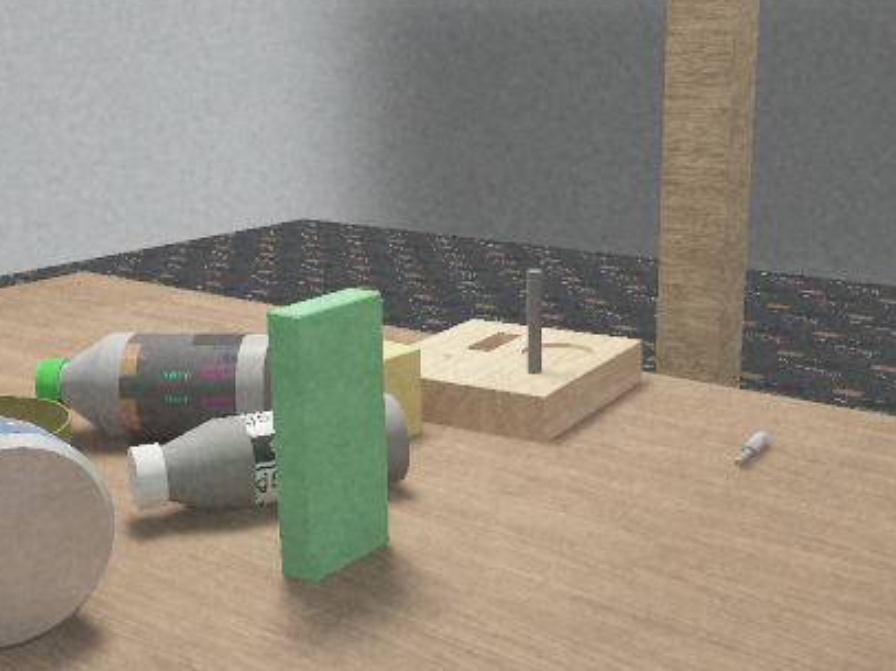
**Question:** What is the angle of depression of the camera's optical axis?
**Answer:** Around 14°.

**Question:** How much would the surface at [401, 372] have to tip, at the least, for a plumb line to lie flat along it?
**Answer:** Around 0°.

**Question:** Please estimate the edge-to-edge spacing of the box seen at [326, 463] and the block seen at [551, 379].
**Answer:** Around 6.0 inches.

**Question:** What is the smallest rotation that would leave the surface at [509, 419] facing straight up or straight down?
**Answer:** Around 90°.

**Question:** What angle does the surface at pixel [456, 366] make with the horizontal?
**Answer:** Around 0°.

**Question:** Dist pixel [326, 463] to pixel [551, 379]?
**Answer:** Around 8.9 inches.

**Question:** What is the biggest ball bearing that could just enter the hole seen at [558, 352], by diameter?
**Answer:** Around 1.8 inches.

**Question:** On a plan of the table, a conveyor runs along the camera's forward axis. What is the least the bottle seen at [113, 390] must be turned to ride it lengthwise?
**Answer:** Around 85°.

